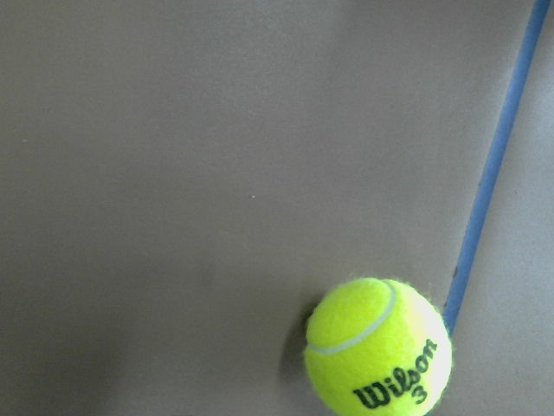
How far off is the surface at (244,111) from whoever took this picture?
20.9cm
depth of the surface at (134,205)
19.6cm
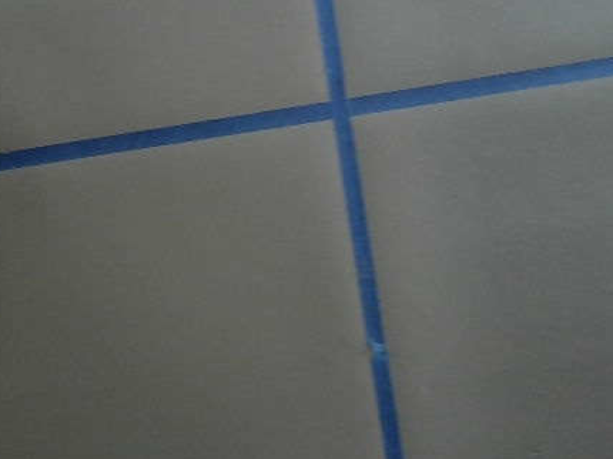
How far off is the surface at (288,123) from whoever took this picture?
35.8cm
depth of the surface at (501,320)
36.3cm
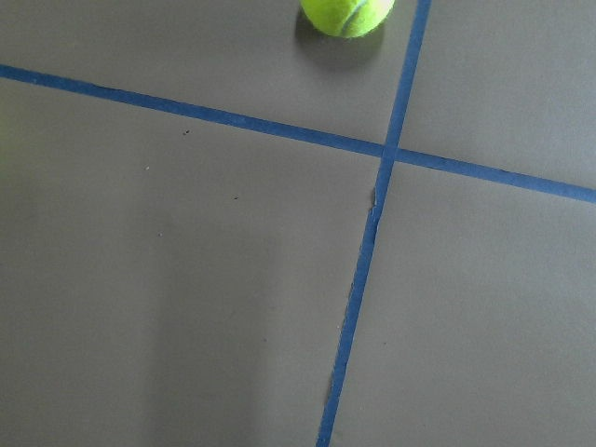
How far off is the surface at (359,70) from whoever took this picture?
33.3cm
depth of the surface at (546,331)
33.5cm
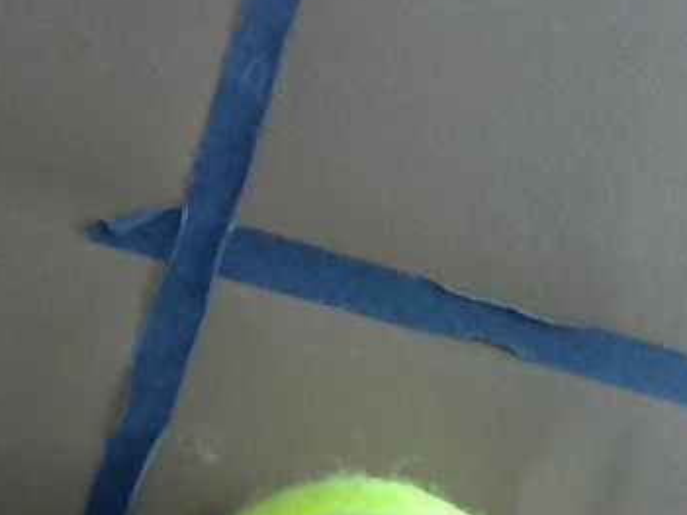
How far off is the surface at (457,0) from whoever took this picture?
16.3cm
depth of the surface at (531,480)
18.1cm
